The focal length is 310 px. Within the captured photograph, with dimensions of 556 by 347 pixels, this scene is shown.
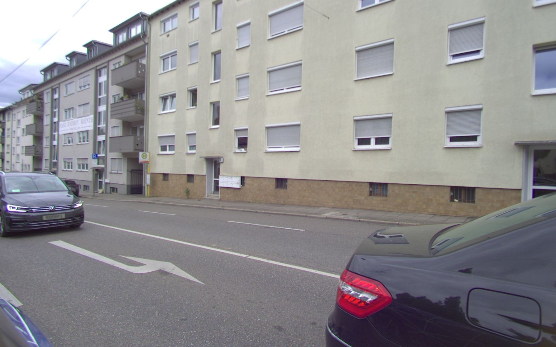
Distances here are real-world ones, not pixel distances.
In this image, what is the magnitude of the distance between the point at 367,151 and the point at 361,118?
1385 mm

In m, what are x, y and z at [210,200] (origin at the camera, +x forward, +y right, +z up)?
(18.55, -4.08, -1.58)

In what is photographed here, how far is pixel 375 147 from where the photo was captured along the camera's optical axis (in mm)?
12810

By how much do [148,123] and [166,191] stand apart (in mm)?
5532

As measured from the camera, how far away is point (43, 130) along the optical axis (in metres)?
38.7

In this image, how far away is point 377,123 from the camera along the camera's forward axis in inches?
502

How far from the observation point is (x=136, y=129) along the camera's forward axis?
88.3 feet

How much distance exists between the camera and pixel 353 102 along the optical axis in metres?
13.3

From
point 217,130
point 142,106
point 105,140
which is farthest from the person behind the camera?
point 105,140

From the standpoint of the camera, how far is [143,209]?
1509 cm

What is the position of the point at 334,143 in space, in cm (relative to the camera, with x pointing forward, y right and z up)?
(1377, 250, 131)

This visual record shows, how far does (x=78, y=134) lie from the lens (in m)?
32.2

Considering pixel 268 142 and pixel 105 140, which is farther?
pixel 105 140

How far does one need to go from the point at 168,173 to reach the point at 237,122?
288 inches

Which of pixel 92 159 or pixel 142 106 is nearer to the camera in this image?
pixel 142 106

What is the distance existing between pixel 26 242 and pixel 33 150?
40661mm

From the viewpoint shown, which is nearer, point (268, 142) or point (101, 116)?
point (268, 142)

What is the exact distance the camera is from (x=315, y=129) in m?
14.4

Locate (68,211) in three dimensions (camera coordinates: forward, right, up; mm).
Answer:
(8206, -5687, -1020)

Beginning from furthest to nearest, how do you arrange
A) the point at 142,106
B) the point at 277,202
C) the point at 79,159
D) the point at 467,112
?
1. the point at 79,159
2. the point at 142,106
3. the point at 277,202
4. the point at 467,112

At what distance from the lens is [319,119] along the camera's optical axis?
561 inches

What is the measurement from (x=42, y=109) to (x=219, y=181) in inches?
1368

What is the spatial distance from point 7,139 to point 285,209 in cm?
5877
